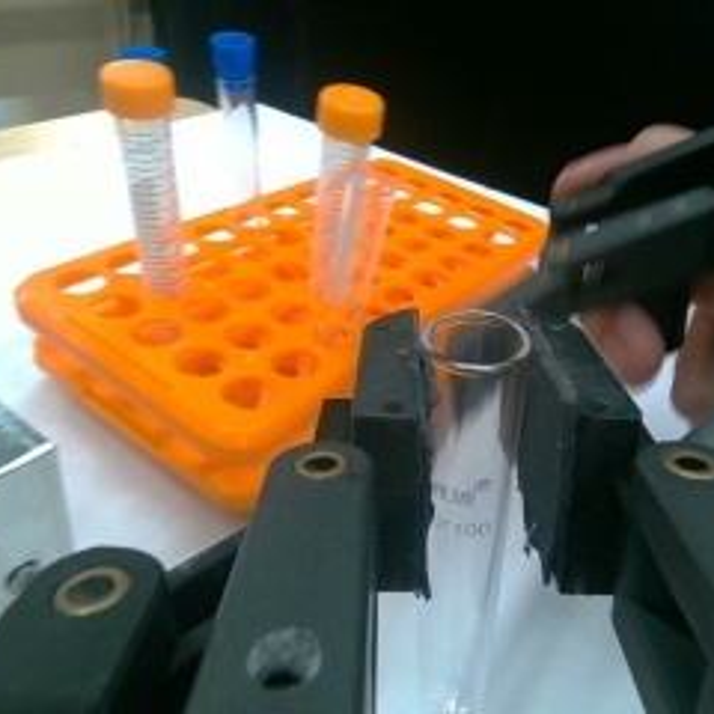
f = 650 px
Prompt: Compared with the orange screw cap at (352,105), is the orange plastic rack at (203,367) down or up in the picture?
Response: down

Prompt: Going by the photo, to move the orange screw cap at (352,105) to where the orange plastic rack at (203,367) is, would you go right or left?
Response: left

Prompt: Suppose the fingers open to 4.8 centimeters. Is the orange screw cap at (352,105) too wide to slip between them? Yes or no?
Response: no

